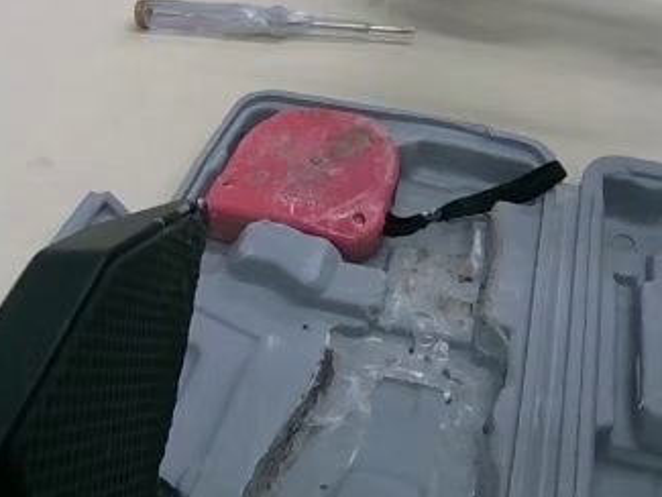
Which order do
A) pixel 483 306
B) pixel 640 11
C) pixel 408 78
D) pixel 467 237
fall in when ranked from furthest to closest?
pixel 640 11, pixel 408 78, pixel 467 237, pixel 483 306

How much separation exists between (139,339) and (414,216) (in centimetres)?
19.1

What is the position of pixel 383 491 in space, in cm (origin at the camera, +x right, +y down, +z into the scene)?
(1.4, 6.0, 20.7)

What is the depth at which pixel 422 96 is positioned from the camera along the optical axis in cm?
34.3

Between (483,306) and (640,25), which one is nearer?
(483,306)

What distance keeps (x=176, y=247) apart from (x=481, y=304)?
0.534 ft

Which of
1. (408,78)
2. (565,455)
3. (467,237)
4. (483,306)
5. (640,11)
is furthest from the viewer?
(640,11)

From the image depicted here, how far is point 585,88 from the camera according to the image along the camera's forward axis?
0.344 metres

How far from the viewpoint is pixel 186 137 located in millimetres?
327

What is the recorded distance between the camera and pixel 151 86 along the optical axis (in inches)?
13.78

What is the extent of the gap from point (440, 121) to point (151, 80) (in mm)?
136

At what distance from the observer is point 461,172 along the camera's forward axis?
11.52 inches

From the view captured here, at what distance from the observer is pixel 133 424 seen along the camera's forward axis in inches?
3.22

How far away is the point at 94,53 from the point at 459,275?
20.8 cm

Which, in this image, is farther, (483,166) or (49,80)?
(49,80)

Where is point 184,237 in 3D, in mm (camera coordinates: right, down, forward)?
(-17, -1, 96)

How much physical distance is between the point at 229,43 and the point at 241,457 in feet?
0.725

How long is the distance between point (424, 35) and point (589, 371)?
0.208 metres

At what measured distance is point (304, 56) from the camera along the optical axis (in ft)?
1.197

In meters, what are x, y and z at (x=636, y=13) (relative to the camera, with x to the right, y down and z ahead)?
(0.157, -0.121, 0.391)

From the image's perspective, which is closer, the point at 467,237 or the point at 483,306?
the point at 483,306

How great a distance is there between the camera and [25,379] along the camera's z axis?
0.064 meters

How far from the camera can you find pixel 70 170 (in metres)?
0.315
